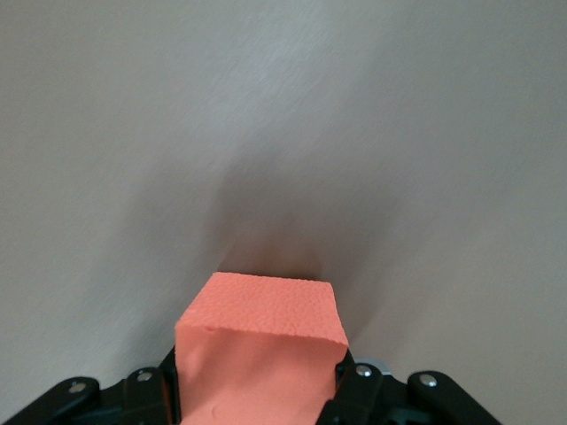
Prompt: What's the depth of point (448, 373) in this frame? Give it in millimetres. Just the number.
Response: 190

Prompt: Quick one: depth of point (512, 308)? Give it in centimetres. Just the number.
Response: 18.5

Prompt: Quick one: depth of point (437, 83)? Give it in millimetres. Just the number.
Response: 163

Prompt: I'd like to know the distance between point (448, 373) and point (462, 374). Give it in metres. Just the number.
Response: 0.008

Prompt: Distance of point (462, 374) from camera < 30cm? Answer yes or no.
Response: Yes.

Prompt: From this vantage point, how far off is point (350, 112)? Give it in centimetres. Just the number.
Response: 16.3

